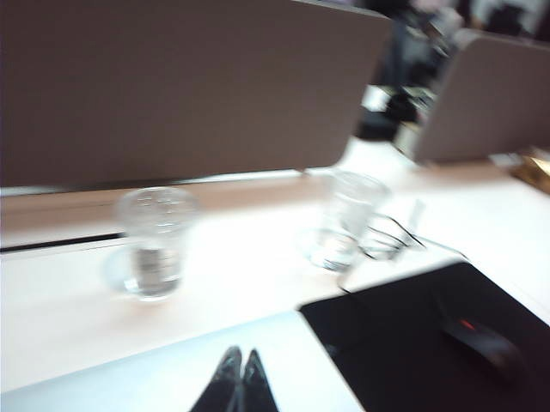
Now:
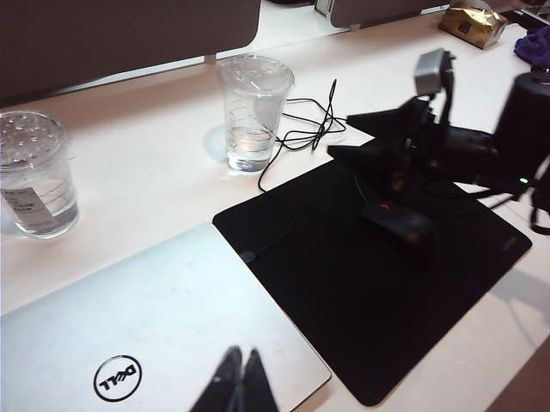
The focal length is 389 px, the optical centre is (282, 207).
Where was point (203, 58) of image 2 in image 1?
[294, 171]
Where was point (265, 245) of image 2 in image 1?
[348, 344]
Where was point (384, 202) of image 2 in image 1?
[469, 323]
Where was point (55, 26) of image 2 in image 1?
[193, 132]
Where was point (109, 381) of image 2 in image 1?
out of view
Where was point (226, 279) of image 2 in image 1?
[311, 368]
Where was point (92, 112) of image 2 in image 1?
[202, 203]
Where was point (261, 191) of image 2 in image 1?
[345, 292]
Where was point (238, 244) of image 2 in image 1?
[323, 337]
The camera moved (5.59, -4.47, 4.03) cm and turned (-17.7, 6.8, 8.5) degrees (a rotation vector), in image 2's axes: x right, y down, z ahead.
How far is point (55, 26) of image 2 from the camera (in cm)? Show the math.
Match in image 1: (193, 132)
Lens distortion: small
With the camera's turn undone = (193, 132) rotated by (17.7, -6.8, -8.5) degrees = (107, 10)
Parallax in x = 107 − 55 = 52 px
Pixels from centre = 107 − 282 = -175 px
Depth = (focal length × move right − pixels from centre × move ahead) / parallax = (389 × 5.59 − (-175) × 4.03) / 52 = (2174.51 − (-705.25)) / 52 = 2879.76 / 52 = 55.4 cm
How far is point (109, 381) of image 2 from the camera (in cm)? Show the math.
Match in image 1: out of view, so can't triangulate
Depth by eye ≈ 34.9 cm
